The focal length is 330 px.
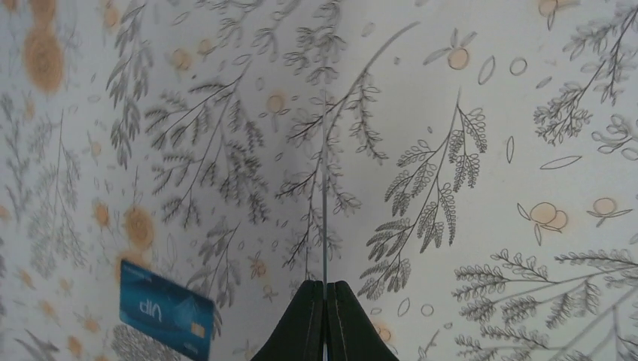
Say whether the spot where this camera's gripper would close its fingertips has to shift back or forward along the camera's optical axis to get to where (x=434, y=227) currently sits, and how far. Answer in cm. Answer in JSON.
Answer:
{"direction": "forward", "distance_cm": 5.6}

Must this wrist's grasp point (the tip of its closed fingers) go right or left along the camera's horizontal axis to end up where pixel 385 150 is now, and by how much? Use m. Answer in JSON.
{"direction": "right", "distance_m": 0.029}

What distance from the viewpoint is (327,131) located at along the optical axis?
0.535 feet

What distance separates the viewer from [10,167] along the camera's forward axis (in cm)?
27.3

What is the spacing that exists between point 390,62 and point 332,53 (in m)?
0.028

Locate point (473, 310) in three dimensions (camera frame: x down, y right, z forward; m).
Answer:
(0.061, 0.072, 0.151)

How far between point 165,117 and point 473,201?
180 mm

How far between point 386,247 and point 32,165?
0.944ft

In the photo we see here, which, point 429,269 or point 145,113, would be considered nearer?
point 429,269

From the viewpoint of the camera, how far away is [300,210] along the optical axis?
0.579 feet

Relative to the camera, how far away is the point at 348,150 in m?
0.161

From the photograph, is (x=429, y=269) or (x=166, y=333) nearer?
(x=429, y=269)

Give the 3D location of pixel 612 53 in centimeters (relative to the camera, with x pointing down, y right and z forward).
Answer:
(-4.6, 10.6, 11.8)

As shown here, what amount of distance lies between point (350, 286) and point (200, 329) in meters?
0.118

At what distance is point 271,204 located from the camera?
7.19 inches

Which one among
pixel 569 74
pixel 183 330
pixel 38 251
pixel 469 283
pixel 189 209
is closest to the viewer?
pixel 569 74

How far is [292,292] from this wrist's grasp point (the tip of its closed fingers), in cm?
9.9

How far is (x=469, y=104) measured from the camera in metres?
0.138

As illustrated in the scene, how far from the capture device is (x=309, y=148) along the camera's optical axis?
0.168m

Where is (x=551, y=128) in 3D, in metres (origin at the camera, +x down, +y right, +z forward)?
(-0.020, 0.092, 0.128)

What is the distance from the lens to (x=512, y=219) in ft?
0.456

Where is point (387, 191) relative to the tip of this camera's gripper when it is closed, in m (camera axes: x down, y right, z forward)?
(-0.029, 0.030, 0.062)

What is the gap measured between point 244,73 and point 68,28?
0.146m

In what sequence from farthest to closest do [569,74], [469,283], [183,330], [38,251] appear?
[38,251], [183,330], [469,283], [569,74]

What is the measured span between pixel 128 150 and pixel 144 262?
79 millimetres

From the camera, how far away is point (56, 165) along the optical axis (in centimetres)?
25.0

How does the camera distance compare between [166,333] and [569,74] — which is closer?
[569,74]
